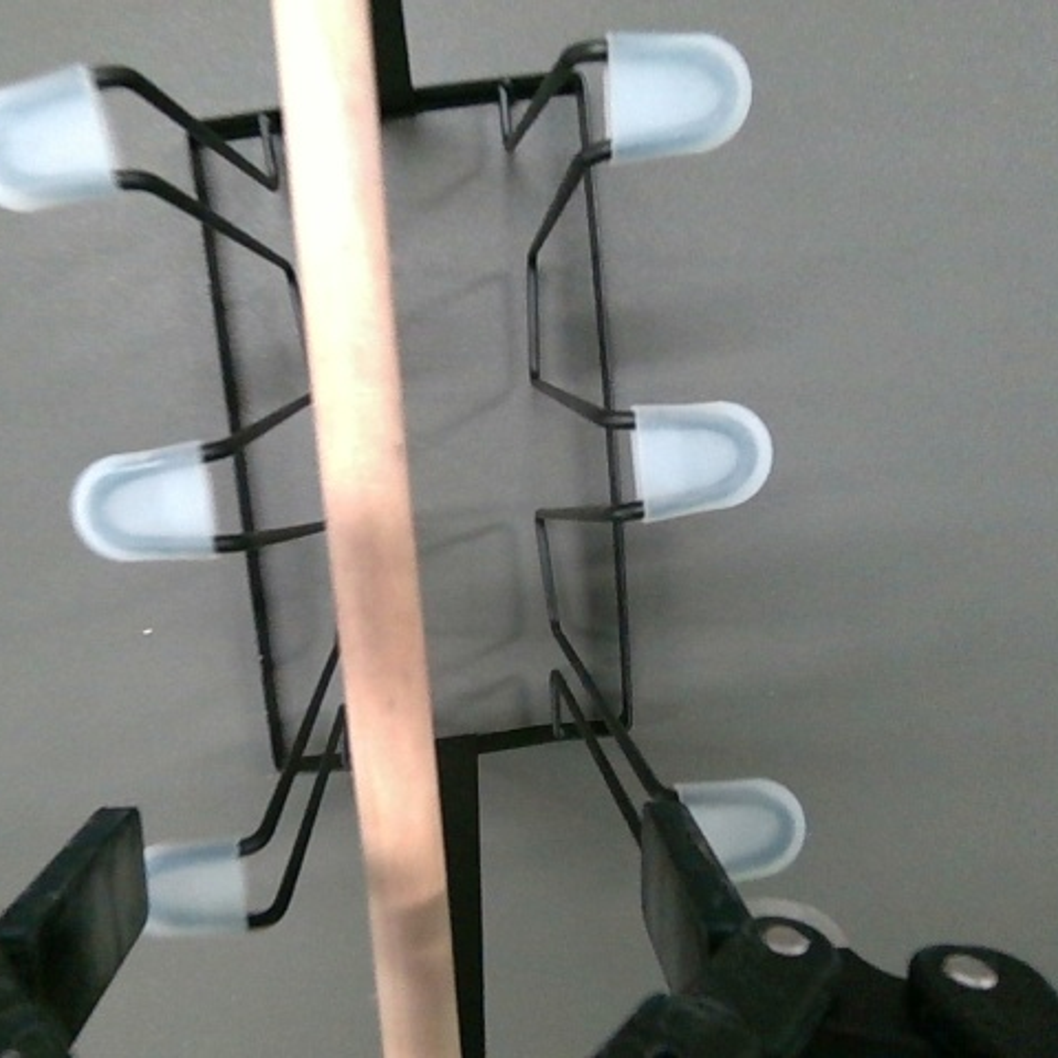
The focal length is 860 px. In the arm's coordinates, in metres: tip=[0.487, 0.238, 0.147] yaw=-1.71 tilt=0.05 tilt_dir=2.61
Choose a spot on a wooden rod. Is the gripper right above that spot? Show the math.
Wooden rod: pixel (322, 34)
Spot straight below the gripper: (396, 861)
Offset right in the image ≈ -0.004 m
Offset up in the image ≈ 0.137 m
Image right, in the arm's axes = (cos(yaw), sin(yaw)) = (cos(-1.71), sin(-1.71)) = (-0.139, -0.990)
Image up, in the arm's axes = (-sin(yaw), cos(yaw)) = (0.990, -0.139)
Move = offset right × image right + offset up × image up = -0.004 × (-0.139, -0.990) + 0.137 × (0.990, -0.139) = (0.136, -0.015) m
Target = tip + move = (0.487, 0.238) + (0.136, -0.015) = (0.623, 0.223) m
Distance to move = √(0.136² + (-0.015)²) = 0.137 m
Lined up (within 0.02 m)? 0.137 ≥ 0.02, so no
